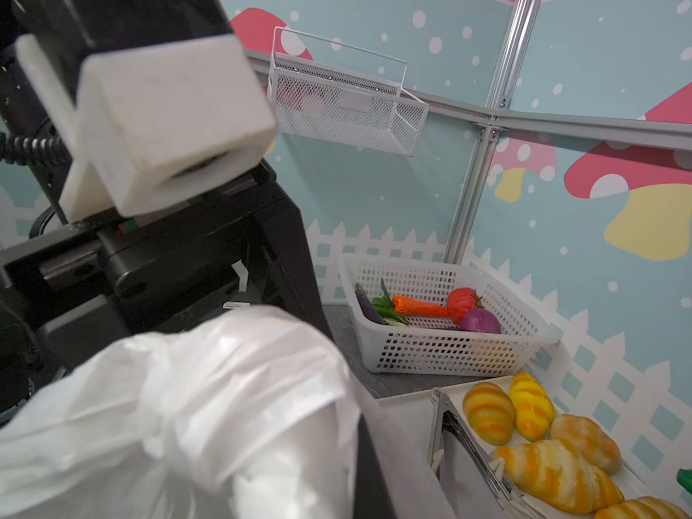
Which is further off, the surface at (511, 432) or the surface at (12, 441)?
Answer: surface at (511, 432)
Which one is deeper in the image, the surface at (600, 194) or the surface at (519, 60)?
Answer: surface at (519, 60)
Determine whether the surface at (215, 47) is located at a distance greater than 20 cm from the camera. Answer yes or no.
Answer: No
The surface at (203, 84) is less than 8 cm from camera, true? Answer yes or no.
Answer: Yes
Need depth of the surface at (403, 23) from the camera. (in cm) A rough figure will do.
Answer: 64
